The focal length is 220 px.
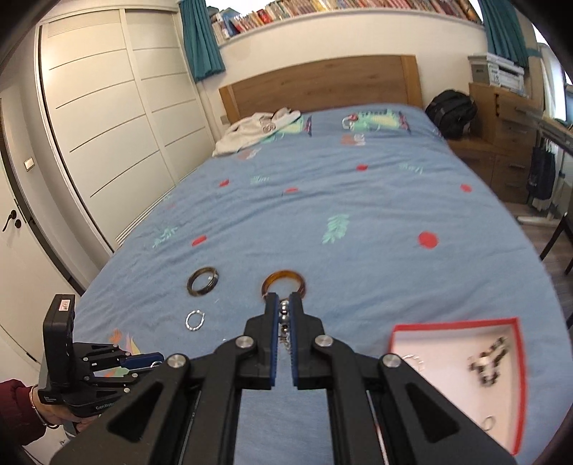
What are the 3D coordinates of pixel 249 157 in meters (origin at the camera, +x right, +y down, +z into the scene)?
(-0.174, -0.437, 1.080)

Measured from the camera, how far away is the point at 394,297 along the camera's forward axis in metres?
0.30

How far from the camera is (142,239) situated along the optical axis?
0.70 m

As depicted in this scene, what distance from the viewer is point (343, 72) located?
3.832 ft

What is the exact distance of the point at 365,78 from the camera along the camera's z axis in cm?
114.8

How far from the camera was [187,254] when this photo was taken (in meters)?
0.53

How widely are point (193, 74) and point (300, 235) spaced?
1.92 meters

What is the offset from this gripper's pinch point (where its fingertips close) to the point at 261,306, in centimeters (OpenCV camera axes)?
(-3.8, 7.2, 22.7)

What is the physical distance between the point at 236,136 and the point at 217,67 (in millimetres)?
754

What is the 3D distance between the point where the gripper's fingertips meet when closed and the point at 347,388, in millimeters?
78

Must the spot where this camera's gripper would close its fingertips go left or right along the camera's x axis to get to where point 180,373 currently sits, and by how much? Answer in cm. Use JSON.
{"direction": "left", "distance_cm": 3.5}

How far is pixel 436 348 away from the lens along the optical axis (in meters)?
0.22

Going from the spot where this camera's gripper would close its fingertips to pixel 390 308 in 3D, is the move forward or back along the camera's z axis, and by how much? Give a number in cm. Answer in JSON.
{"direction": "forward", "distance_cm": 16.2}

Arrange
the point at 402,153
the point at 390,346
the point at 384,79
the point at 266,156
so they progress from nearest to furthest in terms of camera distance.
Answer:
the point at 390,346 → the point at 402,153 → the point at 266,156 → the point at 384,79

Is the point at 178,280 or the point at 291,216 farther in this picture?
the point at 291,216

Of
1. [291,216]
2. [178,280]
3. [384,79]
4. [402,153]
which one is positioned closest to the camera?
[178,280]

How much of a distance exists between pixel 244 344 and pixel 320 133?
1236 millimetres

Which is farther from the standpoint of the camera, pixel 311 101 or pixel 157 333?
pixel 311 101

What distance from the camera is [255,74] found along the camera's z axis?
1387 millimetres

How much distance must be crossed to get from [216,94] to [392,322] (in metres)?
2.08

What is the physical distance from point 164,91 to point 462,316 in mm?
1991

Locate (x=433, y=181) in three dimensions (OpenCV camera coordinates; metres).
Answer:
(0.446, -0.176, 0.525)

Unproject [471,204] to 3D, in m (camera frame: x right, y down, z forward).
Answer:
(0.494, -0.097, 0.415)

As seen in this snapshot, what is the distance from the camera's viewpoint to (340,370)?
63 millimetres

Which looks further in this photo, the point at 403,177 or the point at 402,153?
the point at 402,153

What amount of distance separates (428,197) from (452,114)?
1.07 m

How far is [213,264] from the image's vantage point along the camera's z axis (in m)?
0.47
